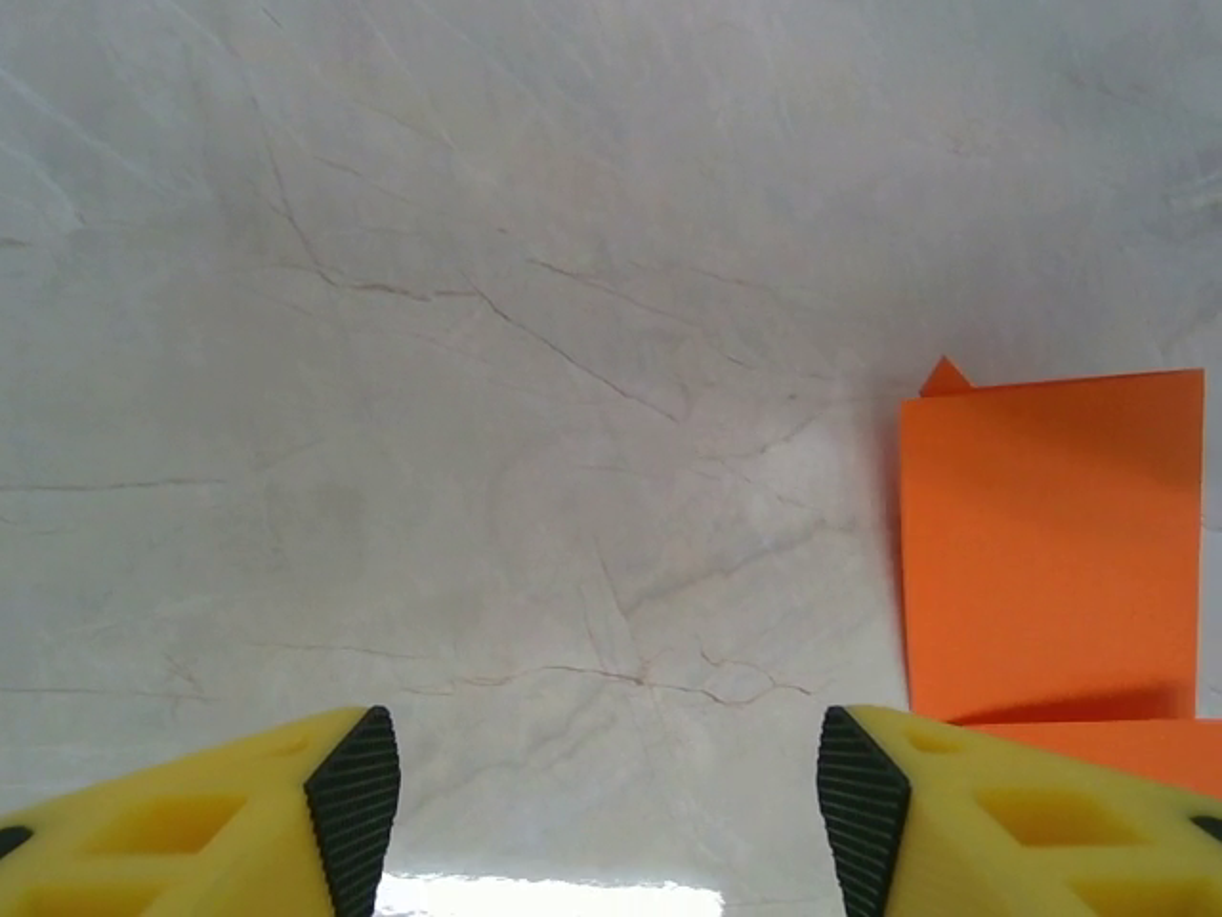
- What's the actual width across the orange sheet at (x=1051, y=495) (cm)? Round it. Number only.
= 9
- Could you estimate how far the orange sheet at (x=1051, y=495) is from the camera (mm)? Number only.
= 217
